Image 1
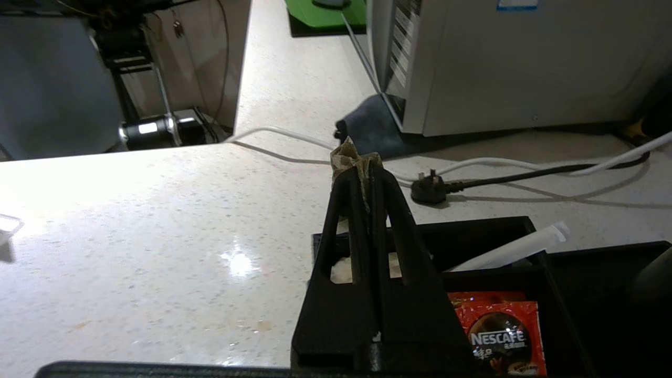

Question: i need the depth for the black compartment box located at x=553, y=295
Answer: 22.0 cm.

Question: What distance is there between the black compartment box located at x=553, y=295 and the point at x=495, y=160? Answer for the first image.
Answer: 20.5 cm.

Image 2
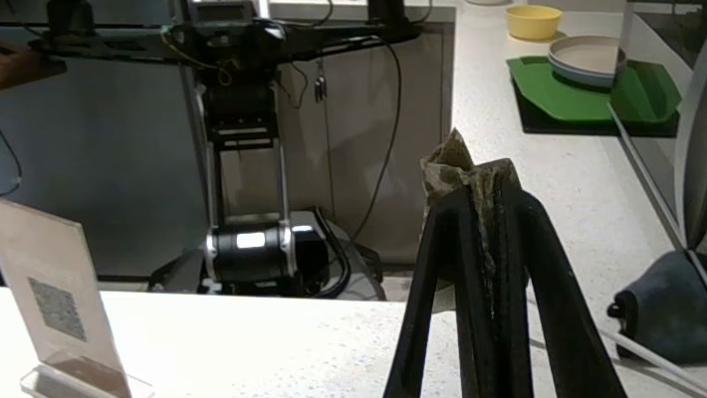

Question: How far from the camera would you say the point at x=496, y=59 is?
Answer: 112.3 cm.

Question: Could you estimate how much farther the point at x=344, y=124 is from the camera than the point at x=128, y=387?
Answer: 112.0 cm.

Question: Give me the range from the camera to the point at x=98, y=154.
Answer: 166.6 cm.

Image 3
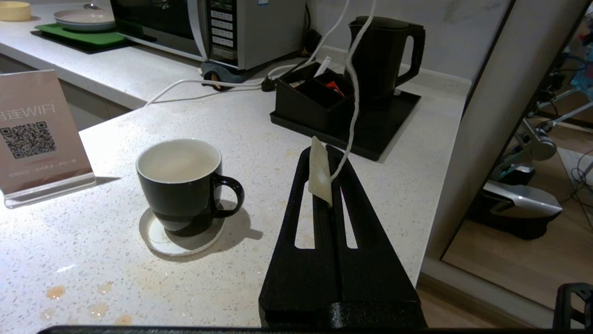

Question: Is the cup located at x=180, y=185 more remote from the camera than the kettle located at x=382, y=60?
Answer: No.

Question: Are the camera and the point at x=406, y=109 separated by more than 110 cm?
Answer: No.

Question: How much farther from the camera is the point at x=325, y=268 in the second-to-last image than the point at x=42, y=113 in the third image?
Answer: 116.0 cm.

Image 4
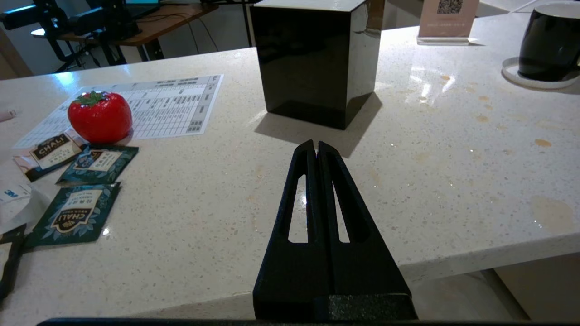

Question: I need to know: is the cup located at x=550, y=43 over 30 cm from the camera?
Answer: Yes.

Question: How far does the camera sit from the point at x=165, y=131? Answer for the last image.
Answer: 44.6 cm.

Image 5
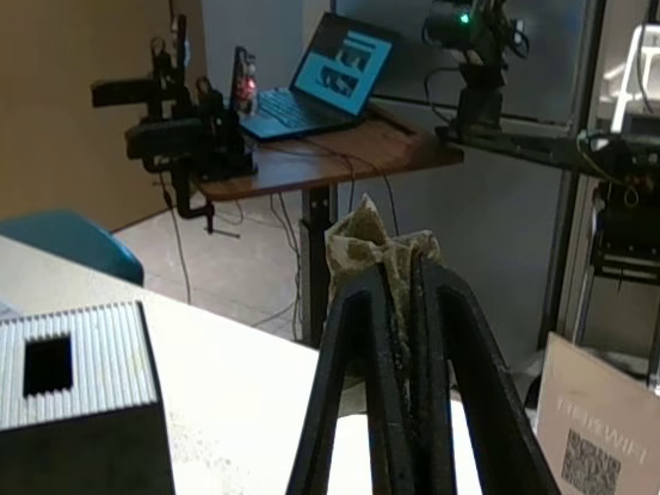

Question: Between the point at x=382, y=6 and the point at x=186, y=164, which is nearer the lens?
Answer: The point at x=186, y=164.

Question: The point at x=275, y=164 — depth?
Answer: 144.1 cm.

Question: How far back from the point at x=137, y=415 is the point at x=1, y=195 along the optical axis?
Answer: 212.2 cm.

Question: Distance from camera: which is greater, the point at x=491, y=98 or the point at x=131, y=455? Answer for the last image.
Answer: The point at x=491, y=98.

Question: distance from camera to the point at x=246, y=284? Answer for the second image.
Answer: 139.4 cm.

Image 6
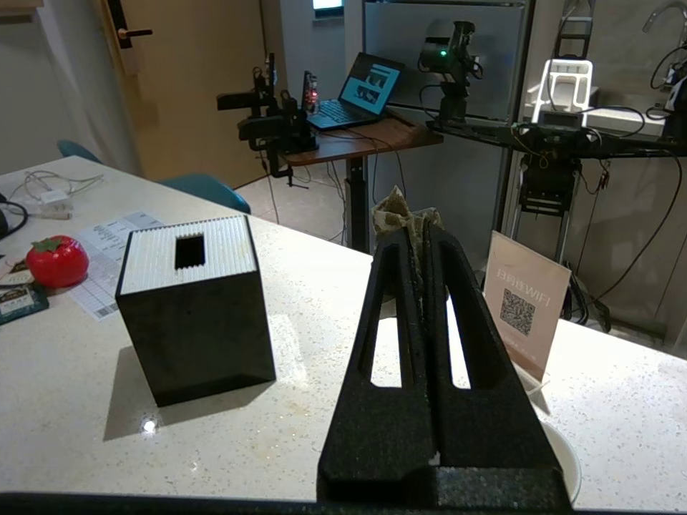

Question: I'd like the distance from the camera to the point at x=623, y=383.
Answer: 50.0 cm.

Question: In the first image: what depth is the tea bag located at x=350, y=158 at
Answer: 13.0 cm.

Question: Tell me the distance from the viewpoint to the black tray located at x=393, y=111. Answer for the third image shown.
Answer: 70.8 cm.

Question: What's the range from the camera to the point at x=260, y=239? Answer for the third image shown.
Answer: 38.6 cm.

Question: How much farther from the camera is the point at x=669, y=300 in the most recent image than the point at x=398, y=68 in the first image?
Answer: 102.5 cm.

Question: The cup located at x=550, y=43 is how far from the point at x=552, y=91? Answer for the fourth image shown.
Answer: 7.0 cm.

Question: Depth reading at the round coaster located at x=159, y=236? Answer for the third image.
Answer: 37.4 cm.

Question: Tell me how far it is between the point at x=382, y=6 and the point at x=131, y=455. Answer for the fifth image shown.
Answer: 153.9 cm.

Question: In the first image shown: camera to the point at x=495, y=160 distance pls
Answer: 39.0 cm.

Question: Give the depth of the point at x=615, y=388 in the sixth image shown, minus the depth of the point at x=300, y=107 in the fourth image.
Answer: 6.8 cm.

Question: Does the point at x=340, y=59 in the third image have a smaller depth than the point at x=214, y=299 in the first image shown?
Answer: No.

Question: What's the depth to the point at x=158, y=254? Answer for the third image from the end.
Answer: 28.1 cm.

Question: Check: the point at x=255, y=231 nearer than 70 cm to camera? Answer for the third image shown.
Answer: Yes.

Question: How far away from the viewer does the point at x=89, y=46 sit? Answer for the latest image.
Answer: 217.8 cm.

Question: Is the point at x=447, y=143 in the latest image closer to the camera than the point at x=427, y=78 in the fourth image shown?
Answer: No.

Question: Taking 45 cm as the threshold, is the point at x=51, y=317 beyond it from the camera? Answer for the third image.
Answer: No.

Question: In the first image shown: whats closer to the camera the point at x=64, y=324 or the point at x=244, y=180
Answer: The point at x=64, y=324.

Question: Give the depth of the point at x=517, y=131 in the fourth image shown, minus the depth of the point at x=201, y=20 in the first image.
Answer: -87.3 cm.

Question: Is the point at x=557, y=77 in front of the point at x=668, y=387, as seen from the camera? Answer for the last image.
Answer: No.

